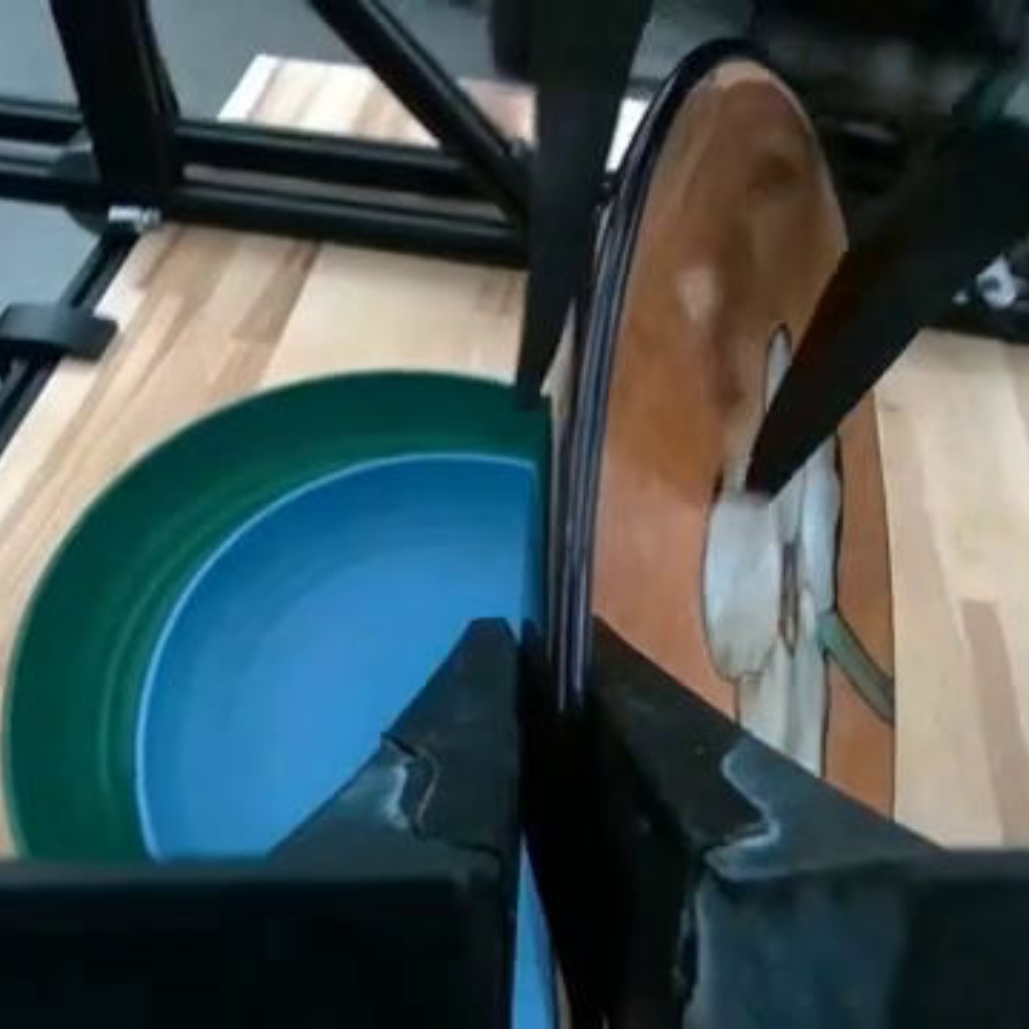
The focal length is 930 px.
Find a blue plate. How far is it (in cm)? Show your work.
Pixel: (330, 601)
Edges: (138, 795), (506, 460)
Size in pixels = sqrt((506 - 138)^2 + (795 - 460)^2) = 498 px
True size: about 16.6 cm
Distance = focal length * true size / size in pixels = 930 * 16.6 / 498 = 31.0 cm
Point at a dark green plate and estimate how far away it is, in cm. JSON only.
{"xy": [318, 427], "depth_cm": 34.7}
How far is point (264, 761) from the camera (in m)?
0.299
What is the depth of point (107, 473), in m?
0.395
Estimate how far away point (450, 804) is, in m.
0.064
